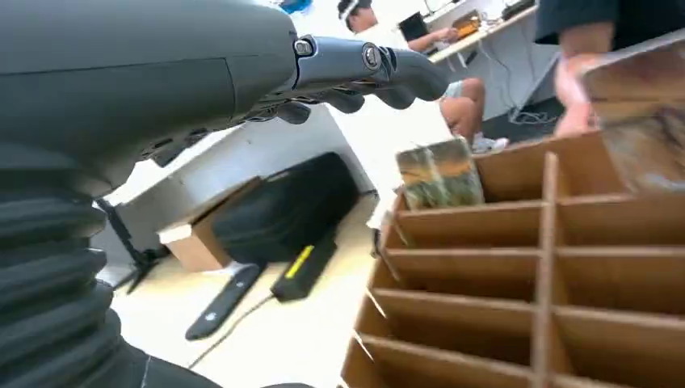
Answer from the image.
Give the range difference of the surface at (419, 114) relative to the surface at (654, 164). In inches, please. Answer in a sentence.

Seen from the camera, the surface at (419, 114) lies further off than the surface at (654, 164) by about 13.9 inches.

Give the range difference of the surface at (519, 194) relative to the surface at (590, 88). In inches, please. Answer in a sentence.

Seen from the camera, the surface at (519, 194) lies further off than the surface at (590, 88) by about 3.2 inches.

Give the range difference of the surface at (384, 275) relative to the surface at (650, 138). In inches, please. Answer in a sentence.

Seen from the camera, the surface at (384, 275) lies further off than the surface at (650, 138) by about 3.8 inches.

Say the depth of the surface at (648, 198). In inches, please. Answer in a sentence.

The image puts the surface at (648, 198) at a depth of 5.0 inches.

